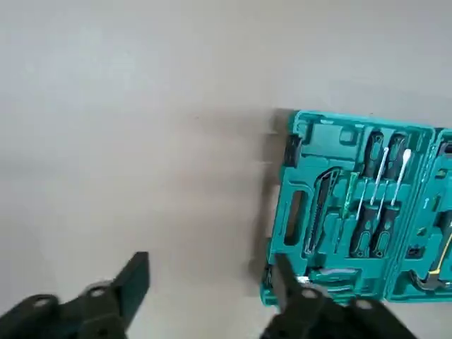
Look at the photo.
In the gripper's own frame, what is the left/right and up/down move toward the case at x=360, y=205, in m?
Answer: Right by 0.238 m / down by 0.046 m
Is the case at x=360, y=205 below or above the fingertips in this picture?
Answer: Above
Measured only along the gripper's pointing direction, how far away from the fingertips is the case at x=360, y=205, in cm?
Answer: 32.5 cm
